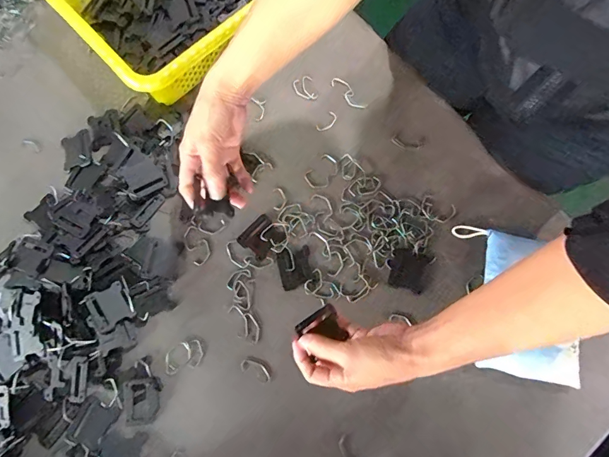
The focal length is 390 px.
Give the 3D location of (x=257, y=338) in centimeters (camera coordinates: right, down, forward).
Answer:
(-5.8, 13.4, 47.3)

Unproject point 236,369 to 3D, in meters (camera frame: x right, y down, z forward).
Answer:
(-0.081, 0.169, 0.466)

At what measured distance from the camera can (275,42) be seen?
374mm

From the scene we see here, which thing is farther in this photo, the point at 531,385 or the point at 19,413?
the point at 531,385

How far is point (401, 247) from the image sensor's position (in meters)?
0.511

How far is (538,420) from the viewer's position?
478 millimetres

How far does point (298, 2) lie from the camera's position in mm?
353

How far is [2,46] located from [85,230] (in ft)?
1.077

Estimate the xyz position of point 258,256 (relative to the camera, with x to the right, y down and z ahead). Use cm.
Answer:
(-5.9, 3.6, 49.8)

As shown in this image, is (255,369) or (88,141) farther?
(88,141)

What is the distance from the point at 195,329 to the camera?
472mm

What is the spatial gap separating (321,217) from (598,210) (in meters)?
0.292

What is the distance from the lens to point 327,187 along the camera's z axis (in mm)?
526

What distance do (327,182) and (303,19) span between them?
21.4cm

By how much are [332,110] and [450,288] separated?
289 mm

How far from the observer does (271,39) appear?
14.65 inches

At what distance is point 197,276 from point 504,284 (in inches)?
13.40

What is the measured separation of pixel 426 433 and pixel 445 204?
0.935ft

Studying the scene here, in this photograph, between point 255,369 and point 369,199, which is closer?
point 255,369

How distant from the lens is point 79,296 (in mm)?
450

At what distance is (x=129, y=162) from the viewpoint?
1.629 feet
